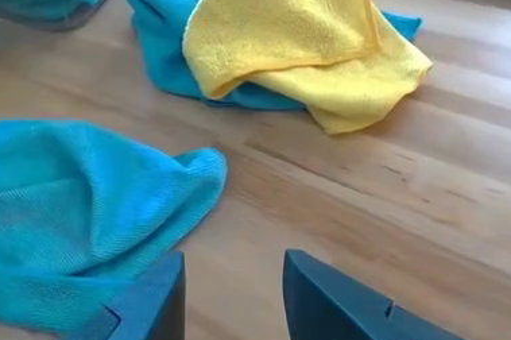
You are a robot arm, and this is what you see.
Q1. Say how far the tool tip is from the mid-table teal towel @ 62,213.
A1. 228 millimetres

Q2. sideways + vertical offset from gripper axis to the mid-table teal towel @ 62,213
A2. left: 108 millimetres / down: 67 millimetres

